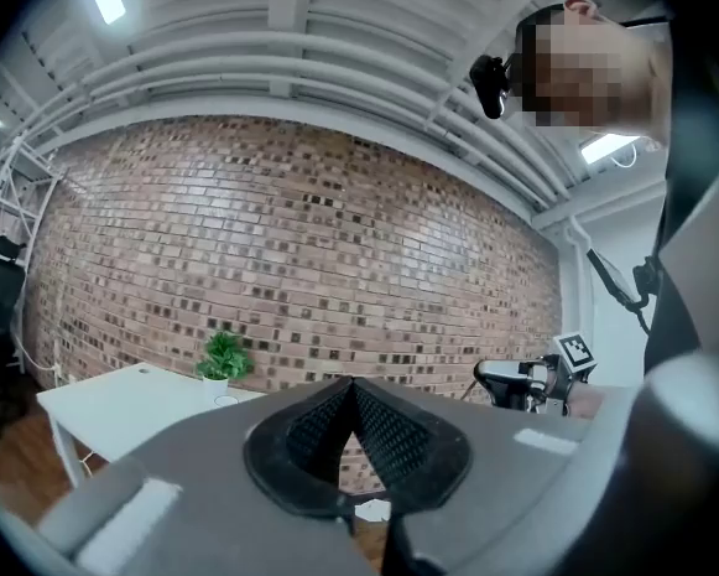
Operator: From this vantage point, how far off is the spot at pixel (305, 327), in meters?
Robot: 0.850 m
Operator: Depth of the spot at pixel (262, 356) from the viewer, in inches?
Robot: 30.5 in
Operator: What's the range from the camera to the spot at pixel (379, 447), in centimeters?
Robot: 7.7 cm
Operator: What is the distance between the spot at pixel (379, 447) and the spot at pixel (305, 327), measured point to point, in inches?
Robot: 32.5 in
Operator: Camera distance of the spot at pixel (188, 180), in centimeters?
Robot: 73.9 cm
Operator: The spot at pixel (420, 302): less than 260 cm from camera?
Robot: yes
